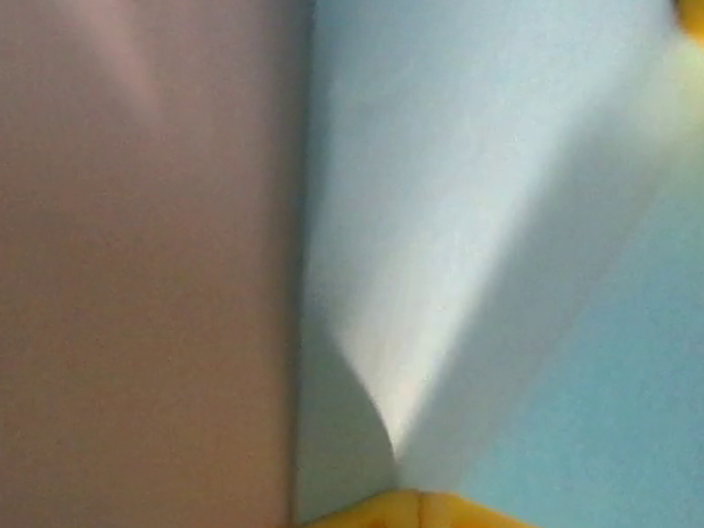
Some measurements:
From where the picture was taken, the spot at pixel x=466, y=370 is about 96 millimetres away.
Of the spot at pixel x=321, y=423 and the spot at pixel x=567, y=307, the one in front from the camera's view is the spot at pixel x=321, y=423.
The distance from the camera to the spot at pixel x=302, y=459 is 81 millimetres.
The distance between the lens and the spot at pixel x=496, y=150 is 92 millimetres.
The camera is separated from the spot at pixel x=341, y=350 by 82 millimetres.
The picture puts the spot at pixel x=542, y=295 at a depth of 104 millimetres.
